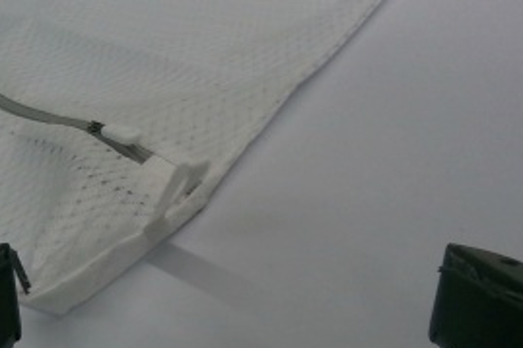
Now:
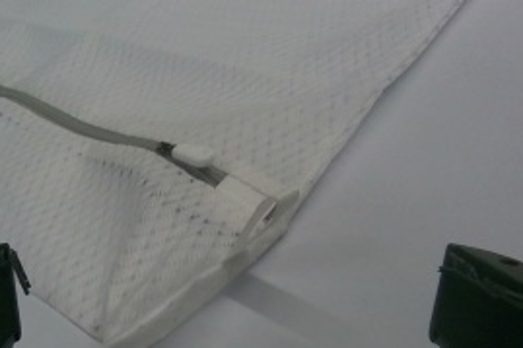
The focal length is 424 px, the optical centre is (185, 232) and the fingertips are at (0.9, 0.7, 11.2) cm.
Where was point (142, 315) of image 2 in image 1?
[64, 274]
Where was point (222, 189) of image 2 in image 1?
[147, 166]
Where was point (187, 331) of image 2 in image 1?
[109, 294]
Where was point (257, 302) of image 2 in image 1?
[177, 268]
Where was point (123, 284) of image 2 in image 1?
[47, 248]
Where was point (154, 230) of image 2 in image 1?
[80, 199]
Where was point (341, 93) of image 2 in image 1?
[260, 85]
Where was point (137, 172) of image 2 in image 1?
[67, 148]
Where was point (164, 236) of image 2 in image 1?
[89, 205]
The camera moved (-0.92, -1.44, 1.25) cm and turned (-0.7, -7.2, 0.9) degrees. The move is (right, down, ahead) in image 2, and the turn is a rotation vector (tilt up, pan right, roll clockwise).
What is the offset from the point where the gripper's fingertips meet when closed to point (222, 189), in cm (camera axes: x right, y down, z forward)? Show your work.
In image 1: (147, 166)
Lens distortion: small
With the camera's turn undone = (147, 166) rotated by (0.7, 7.2, -0.9) degrees = (199, 161)
Shift in y = 161 - 189 = -28 px
Pixels from centre = 161 - 232 = -71 px
Depth = (focal length × move down - pixels from centre × move ahead) / shift = (424 × (-1.44) - (-71) × 1.25) / (-28) = (-610.56 - (-88.75)) / (-28) = -521.81 / (-28) = 18.6 cm
Right of the camera = (x - centre x) × depth / focal length = (222 - 185) × 18.6 / 424 = 1.6 cm
Down from the camera = (y - centre y) × depth / focal length = (189 - 232) × 18.6 / 424 = -1.9 cm
From the fingertips = (right, down, depth) - fingertips = (1.6, -1.9, 18.6) - (0.9, 0.7, 11.2) = (0.7, -2.6, 7.4) cm
Between the fingers? no
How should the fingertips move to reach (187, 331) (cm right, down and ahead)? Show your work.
In image 1: (109, 294)
Lens distortion: small
With the camera's turn undone = (109, 294) rotated by (0.7, 7.2, -0.9) degrees = (164, 289)
Shift in y = 289 - 331 = -42 px
Pixels from centre = 289 - 232 = 57 px
Depth = (focal length × move down - pixels from centre × move ahead) / shift = (424 × (-1.44) - 57 × 1.25) / (-42) = (-610.56 - 71.25) / (-42) = -681.81 / (-42) = 16.2 cm
Right of the camera = (x - centre x) × depth / focal length = (187 - 185) × 16.2 / 424 = 0.1 cm
Down from the camera = (y - centre y) × depth / focal length = (331 - 232) × 16.2 / 424 = 3.8 cm
From the fingertips = (right, down, depth) - fingertips = (0.1, 3.8, 16.2) - (0.9, 0.7, 11.2) = (-0.8, 3.1, 5.0) cm
Between the fingers? no
